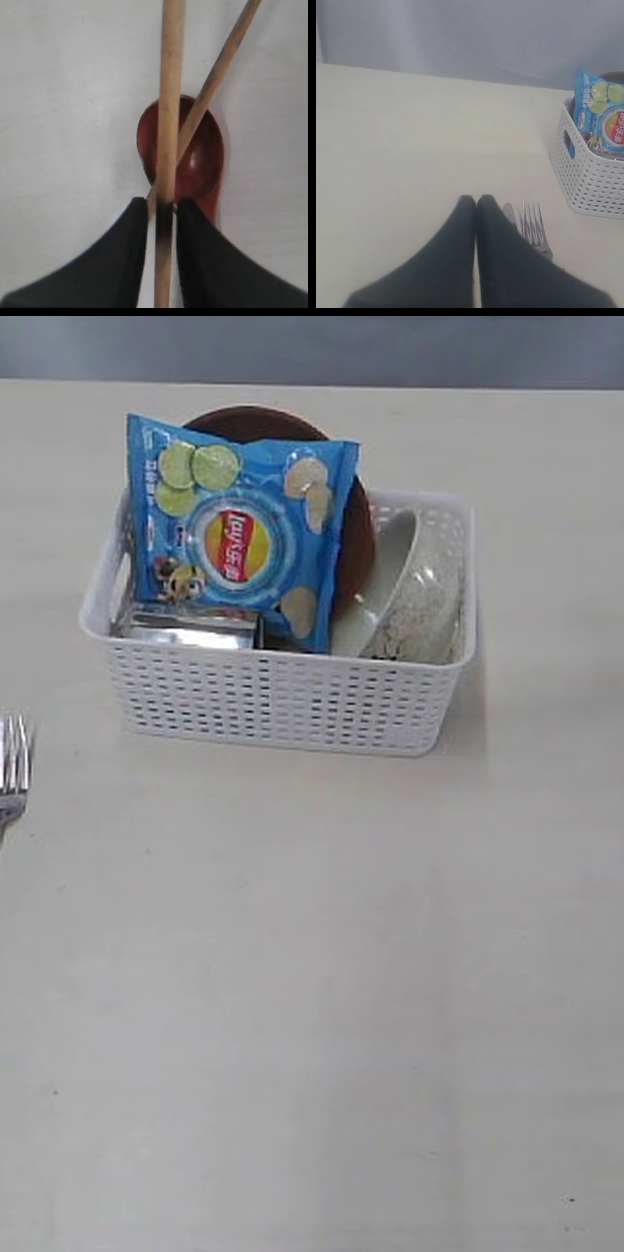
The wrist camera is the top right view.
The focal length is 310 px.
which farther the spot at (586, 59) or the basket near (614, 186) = spot at (586, 59)
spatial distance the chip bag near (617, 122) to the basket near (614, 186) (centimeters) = 9.3
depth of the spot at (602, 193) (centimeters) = 37.0
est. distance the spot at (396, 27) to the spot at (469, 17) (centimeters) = 16.4
